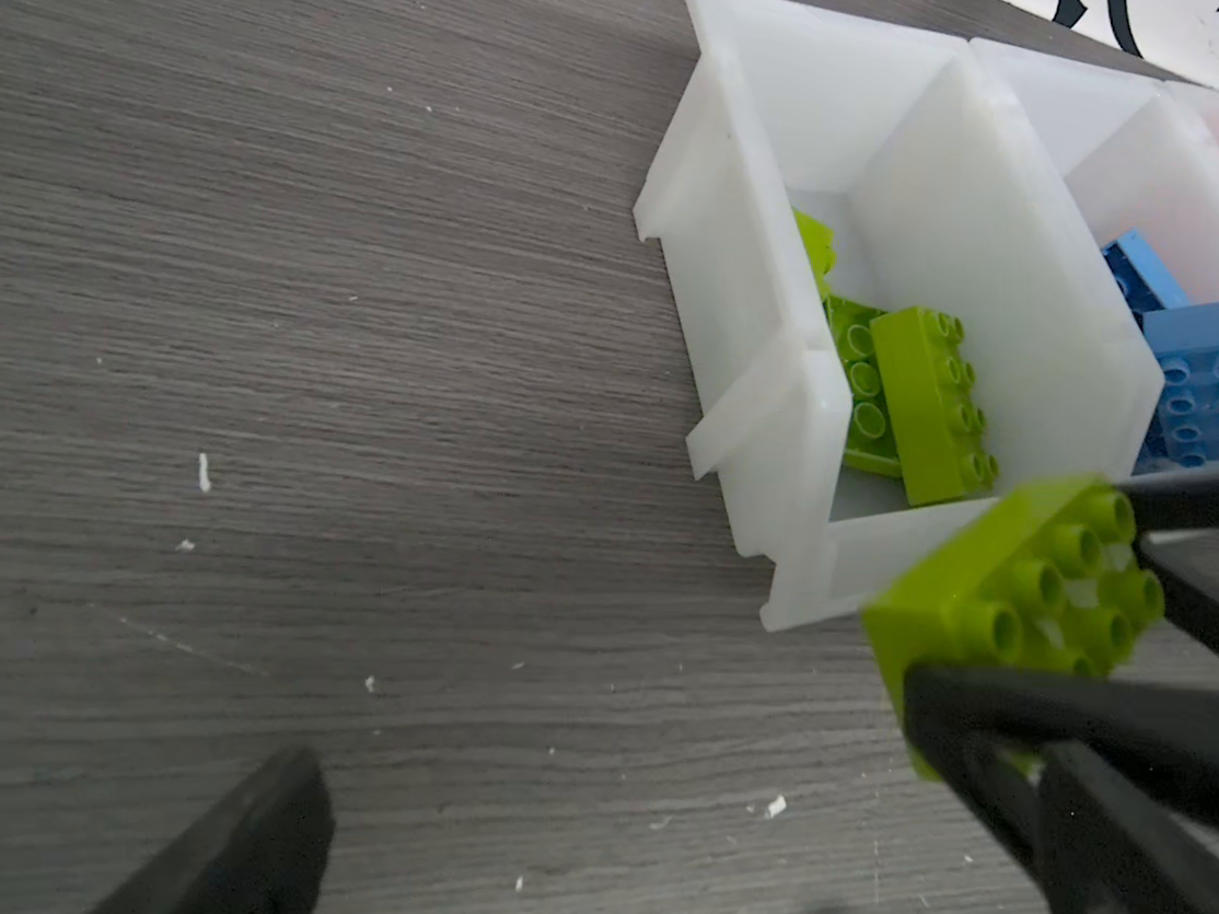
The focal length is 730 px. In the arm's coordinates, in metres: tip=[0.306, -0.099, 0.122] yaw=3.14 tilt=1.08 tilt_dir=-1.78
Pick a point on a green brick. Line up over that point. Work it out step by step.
Green brick: at (869, 442)
Where the gripper would land: (503, 840)
Error right in the image ~ 0.115 m
Error up in the image ~ 0.115 m
Image right, in the arm's axes = (cos(yaw), sin(yaw)) = (cos(3.14), sin(3.14)) = (-1.000, 0.002)
Image up, in the arm's axes = (-sin(yaw), cos(yaw)) = (-0.002, -1.000)
Move = error right * image right + error up * image up = 0.115 * (-1.000, 0.002) + 0.115 * (-0.002, -1.000) = (-0.115, -0.115) m
Target = tip + move = (0.306, -0.099) + (-0.115, -0.115) = (0.191, -0.214) m
Distance to move = sqrt((-0.115)**2 + (-0.115)**2) = 0.163 m
Lined up to begin with (within 0.02 m)? 0.163 >= 0.02, so no
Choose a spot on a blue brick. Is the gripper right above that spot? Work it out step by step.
Blue brick: at (1197, 337)
Where the gripper would land: (503, 840)
Error right in the image ~ 0.212 m
Error up in the image ~ 0.139 m
Image right, in the arm's axes = (cos(yaw), sin(yaw)) = (cos(3.14), sin(3.14)) = (-1.000, 0.002)
Image up, in the arm's axes = (-sin(yaw), cos(yaw)) = (-0.002, -1.000)
Move = error right * image right + error up * image up = 0.212 * (-1.000, 0.002) + 0.139 * (-0.002, -1.000) = (-0.212, -0.139) m
Target = tip + move = (0.306, -0.099) + (-0.212, -0.139) = (0.094, -0.238) m
Distance to move = sqrt((-0.212)**2 + (-0.139)**2) = 0.254 m
Lined up (within 0.02 m)? 0.254 >= 0.02, so no
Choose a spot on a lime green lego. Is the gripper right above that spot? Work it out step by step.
Lime green lego: at (927, 379)
Where the gripper would land: (503, 840)
Error right in the image ~ 0.123 m
Error up in the image ~ 0.127 m
Image right, in the arm's axes = (cos(yaw), sin(yaw)) = (cos(3.14), sin(3.14)) = (-1.000, 0.002)
Image up, in the arm's axes = (-sin(yaw), cos(yaw)) = (-0.002, -1.000)
Move = error right * image right + error up * image up = 0.123 * (-1.000, 0.002) + 0.127 * (-0.002, -1.000) = (-0.123, -0.127) m
Target = tip + move = (0.306, -0.099) + (-0.123, -0.127) = (0.183, -0.226) m
Distance to move = sqrt((-0.123)**2 + (-0.127)**2) = 0.177 m
Lined up (within 0.02 m)? 0.177 >= 0.02, so no
